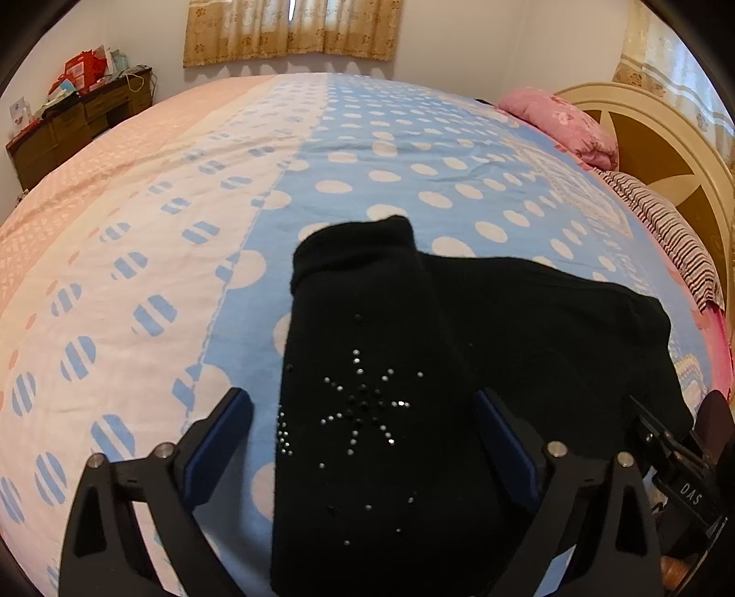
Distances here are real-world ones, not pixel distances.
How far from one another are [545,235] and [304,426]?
0.276 meters

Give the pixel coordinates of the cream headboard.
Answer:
(666, 138)

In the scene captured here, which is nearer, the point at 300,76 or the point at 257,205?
the point at 257,205

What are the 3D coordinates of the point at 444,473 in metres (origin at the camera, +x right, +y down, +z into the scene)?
(0.032, 0.061, 0.090)

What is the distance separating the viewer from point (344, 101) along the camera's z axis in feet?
1.576

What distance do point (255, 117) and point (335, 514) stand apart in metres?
0.509

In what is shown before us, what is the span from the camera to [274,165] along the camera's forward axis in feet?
0.798

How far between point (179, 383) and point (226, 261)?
0.081 meters

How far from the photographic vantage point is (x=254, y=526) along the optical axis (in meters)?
0.081

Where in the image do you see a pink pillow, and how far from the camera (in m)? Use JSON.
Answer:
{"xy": [565, 124], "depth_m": 0.681}

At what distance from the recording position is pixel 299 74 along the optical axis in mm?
891

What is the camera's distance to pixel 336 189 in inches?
8.72

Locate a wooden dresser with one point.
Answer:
[78,124]

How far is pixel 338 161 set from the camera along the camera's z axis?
0.260 m

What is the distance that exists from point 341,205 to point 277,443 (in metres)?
0.175

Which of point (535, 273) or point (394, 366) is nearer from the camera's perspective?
point (394, 366)

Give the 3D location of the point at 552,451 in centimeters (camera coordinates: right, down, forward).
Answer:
(5.8, 4.2, 6.2)

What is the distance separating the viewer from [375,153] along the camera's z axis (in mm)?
285

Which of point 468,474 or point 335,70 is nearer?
point 468,474

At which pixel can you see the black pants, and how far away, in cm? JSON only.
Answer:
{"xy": [414, 368], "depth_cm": 11.1}

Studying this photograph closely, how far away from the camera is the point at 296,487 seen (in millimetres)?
86
